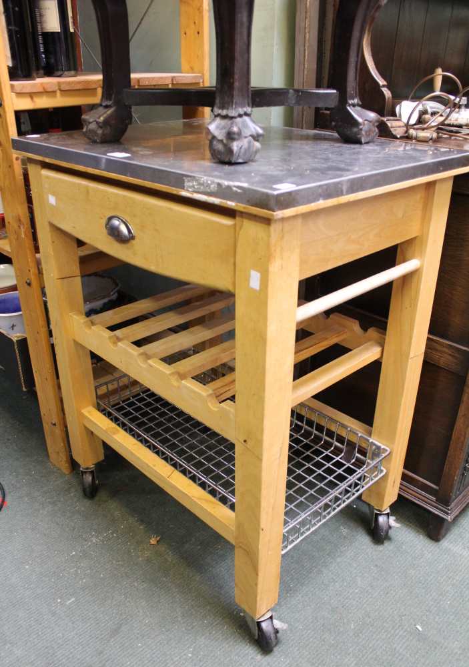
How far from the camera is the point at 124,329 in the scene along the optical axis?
1.19 metres

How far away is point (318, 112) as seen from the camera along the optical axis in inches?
52.3

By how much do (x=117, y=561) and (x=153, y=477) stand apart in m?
0.23

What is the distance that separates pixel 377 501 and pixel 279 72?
3.40 ft

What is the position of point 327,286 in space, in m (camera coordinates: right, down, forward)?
(0.22, -0.11, 1.28)

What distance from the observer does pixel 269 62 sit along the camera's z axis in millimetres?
1334

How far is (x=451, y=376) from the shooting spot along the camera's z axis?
111cm

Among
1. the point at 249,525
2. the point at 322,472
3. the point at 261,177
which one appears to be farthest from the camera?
the point at 322,472

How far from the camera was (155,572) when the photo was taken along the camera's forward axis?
1145 millimetres

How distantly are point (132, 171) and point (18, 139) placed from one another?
36 cm

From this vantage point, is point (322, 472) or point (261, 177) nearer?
point (261, 177)

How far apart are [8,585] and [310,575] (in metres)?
0.62

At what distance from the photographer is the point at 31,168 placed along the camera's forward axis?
3.40ft

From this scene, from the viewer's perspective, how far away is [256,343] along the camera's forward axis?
2.45 ft

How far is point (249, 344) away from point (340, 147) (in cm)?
40

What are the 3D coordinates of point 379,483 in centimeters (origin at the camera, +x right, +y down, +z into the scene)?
(31, 32, 117)

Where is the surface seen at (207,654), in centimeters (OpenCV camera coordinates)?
(-5, 58, 99)

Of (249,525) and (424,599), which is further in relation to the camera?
(424,599)

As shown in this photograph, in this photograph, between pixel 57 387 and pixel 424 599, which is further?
pixel 57 387

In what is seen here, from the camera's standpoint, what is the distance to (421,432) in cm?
121

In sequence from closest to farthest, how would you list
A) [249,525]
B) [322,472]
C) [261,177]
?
[261,177]
[249,525]
[322,472]

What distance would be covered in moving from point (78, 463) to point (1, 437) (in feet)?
0.91

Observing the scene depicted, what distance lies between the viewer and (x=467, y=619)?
41.5 inches
